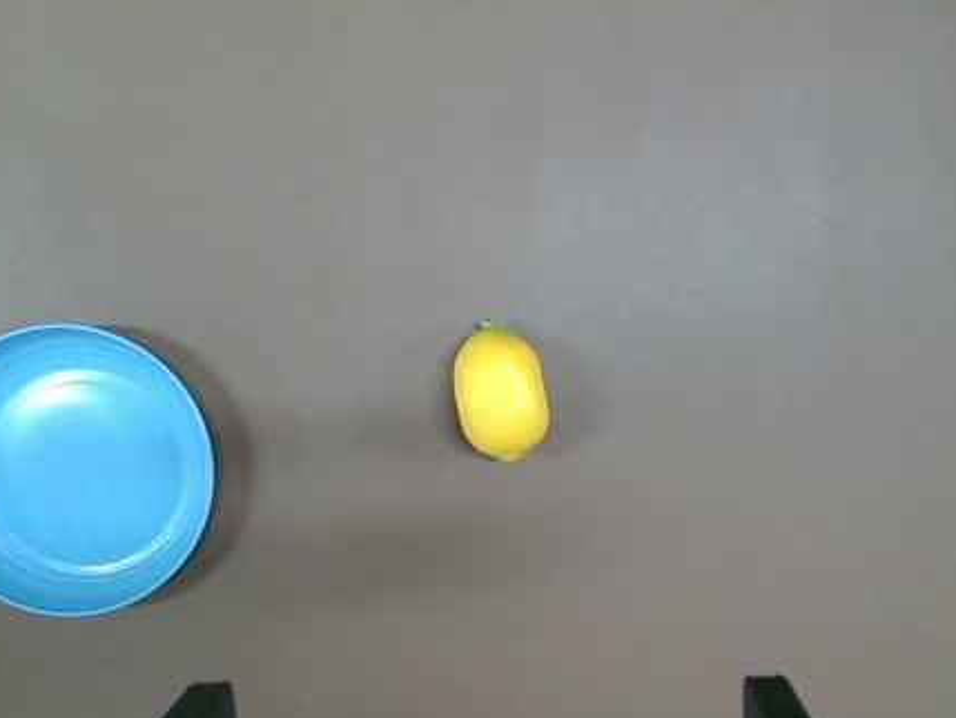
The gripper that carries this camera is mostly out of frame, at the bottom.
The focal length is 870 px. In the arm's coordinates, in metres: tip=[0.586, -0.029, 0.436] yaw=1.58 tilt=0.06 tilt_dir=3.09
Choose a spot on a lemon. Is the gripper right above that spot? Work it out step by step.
Lemon: pixel (502, 400)
Where the gripper would land: (524, 435)
Gap right in the image ≈ -0.013 m
Gap up in the image ≈ 0.024 m
Image right, in the arm's axes = (cos(yaw), sin(yaw)) = (cos(1.58), sin(1.58)) = (-0.009, 1.000)
Image up, in the arm's axes = (-sin(yaw), cos(yaw)) = (-1.000, -0.009)
Move = gap right * image right + gap up * image up = -0.013 * (-0.009, 1.000) + 0.024 * (-1.000, -0.009) = (-0.024, -0.013) m
Target = tip + move = (0.586, -0.029) + (-0.024, -0.013) = (0.562, -0.042) m
Distance to move = sqrt((-0.024)^2 + (-0.013)^2) = 0.027 m
Lined up (within 0.02 m)? 0.027 >= 0.02, so no
